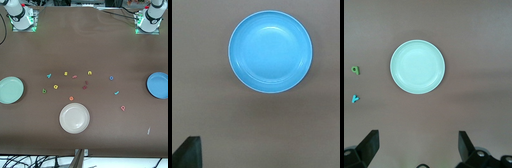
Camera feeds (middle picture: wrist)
the blue plate at (270, 51) breadth: 8 inches
depth at the blue plate at (270, 51): 24 inches
